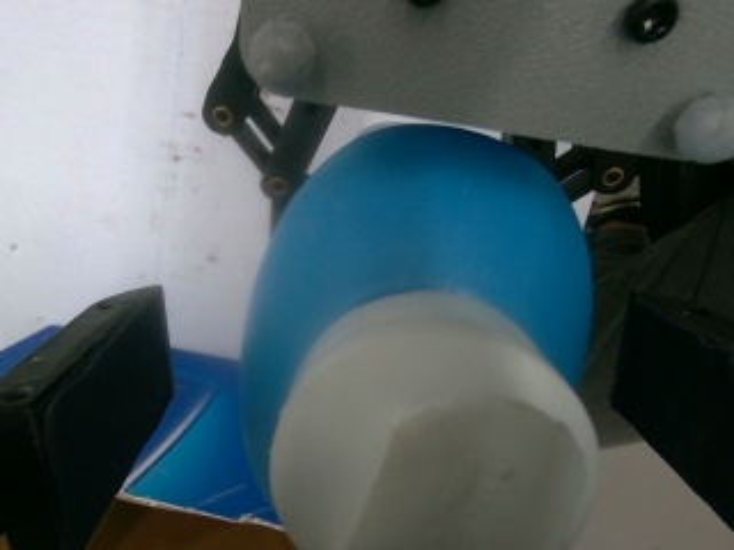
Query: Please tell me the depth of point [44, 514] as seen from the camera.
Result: ~2.8in
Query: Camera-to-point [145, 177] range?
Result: ~13.9in
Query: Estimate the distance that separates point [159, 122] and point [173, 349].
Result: ~6.8in
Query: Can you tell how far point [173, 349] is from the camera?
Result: ~15.3in
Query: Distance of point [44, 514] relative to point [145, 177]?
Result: ~12.7in
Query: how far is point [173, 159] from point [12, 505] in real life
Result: ~12.4in
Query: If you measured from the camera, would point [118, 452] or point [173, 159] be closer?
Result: point [118, 452]
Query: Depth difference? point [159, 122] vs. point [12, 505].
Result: ~10.7in
